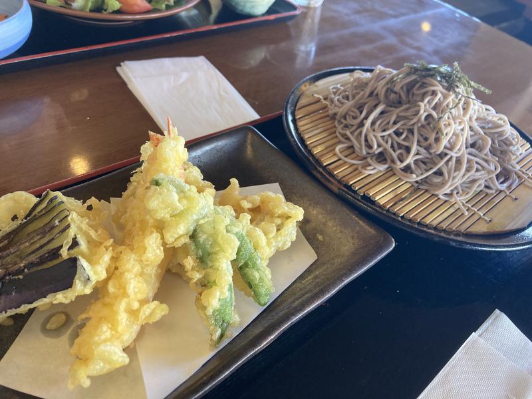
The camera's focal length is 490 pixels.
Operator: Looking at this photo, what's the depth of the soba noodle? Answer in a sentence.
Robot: Its depth is about 394 millimeters.
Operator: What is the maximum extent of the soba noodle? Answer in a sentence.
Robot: That's around 174 millimeters.
